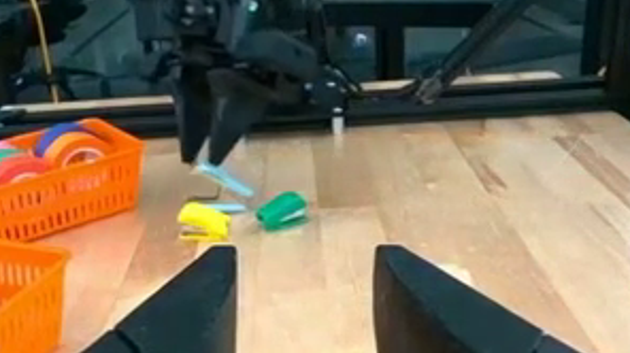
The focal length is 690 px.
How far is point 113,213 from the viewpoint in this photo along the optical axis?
57.6cm

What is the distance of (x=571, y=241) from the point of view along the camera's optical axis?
511 mm

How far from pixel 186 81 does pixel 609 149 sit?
398 mm

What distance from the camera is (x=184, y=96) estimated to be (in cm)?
58.3

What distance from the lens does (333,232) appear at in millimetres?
532

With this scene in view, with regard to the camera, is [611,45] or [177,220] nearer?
[177,220]

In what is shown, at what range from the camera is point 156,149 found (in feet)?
2.387

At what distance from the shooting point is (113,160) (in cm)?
56.1

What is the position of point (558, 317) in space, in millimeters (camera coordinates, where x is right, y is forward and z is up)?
(142, 426, -83)

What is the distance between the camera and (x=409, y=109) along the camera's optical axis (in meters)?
0.767

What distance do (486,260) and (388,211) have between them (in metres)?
0.100

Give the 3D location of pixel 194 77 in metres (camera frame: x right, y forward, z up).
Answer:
(-0.105, 0.585, 0.085)

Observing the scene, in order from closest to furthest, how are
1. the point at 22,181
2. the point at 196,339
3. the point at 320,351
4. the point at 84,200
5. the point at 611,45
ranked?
the point at 196,339, the point at 320,351, the point at 22,181, the point at 84,200, the point at 611,45

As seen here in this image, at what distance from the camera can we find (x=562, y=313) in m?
0.428

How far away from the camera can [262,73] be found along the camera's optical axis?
1.847ft

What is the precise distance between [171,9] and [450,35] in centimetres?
83.3

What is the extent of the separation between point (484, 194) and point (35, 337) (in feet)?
1.223

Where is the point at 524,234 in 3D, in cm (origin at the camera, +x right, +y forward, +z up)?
(15.0, 52.0, -4.2)

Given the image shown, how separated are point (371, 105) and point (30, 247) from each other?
456 mm

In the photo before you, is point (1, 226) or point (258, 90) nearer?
point (1, 226)

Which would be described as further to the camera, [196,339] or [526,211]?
[526,211]

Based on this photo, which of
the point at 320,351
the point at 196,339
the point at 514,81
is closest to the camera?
the point at 196,339

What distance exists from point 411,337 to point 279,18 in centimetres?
52.6
